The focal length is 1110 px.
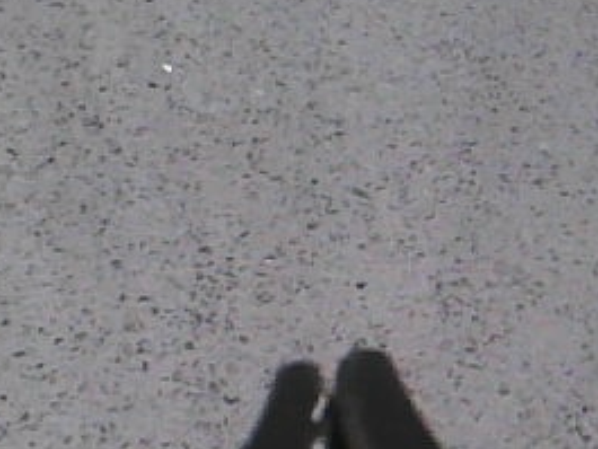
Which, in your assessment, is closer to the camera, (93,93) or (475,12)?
(93,93)

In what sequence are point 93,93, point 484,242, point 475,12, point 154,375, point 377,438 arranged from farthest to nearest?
point 475,12 > point 93,93 > point 484,242 > point 154,375 > point 377,438

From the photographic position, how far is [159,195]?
32.5 centimetres

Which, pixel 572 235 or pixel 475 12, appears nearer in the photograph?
pixel 572 235

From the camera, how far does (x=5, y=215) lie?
1.043 ft

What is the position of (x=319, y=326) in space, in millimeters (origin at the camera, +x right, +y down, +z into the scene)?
(5, 27, 299)

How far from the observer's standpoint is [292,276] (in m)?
0.308

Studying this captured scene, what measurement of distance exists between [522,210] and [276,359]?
8.8cm

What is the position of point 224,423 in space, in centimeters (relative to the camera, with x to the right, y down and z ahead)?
(-1.8, 4.9, 28.0)

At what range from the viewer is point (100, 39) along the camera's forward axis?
36.6 cm

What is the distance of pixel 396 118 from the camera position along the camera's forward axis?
348mm

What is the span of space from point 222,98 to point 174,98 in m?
0.015

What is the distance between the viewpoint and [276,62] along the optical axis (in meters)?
0.362

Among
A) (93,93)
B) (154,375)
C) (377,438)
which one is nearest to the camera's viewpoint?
(377,438)

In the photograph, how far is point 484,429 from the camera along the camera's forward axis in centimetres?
28.1

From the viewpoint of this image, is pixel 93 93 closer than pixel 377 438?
No

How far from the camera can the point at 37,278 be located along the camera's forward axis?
305mm

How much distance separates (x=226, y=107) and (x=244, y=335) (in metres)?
0.085

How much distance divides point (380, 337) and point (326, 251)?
0.032 m

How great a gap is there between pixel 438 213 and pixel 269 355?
0.069 metres

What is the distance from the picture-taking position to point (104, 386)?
28.5cm

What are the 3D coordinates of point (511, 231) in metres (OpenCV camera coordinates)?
(0.061, 0.002, 0.321)

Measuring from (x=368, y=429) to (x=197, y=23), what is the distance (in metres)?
0.291
